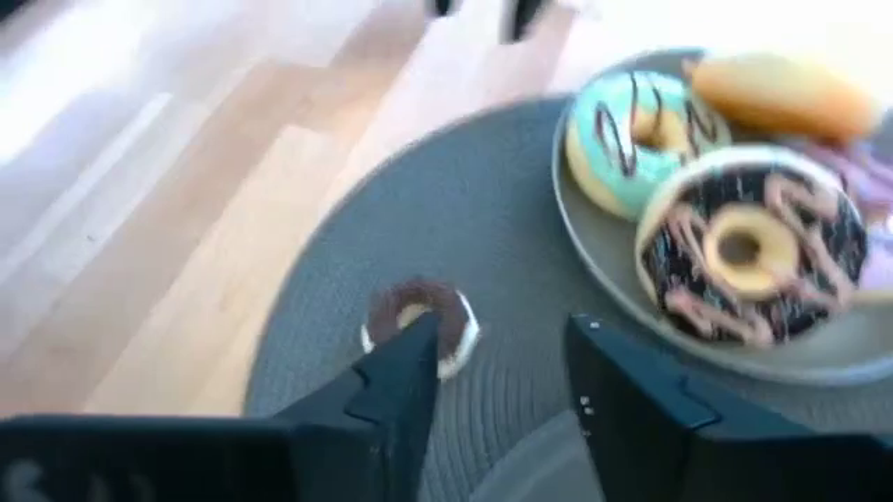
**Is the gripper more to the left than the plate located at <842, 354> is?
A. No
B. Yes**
B.

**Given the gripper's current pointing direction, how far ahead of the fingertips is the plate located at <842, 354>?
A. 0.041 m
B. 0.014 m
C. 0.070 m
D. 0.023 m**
C.

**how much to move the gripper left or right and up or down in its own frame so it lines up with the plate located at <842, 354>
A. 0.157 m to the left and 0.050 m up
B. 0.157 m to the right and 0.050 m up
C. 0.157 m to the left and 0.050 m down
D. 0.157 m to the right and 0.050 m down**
D.

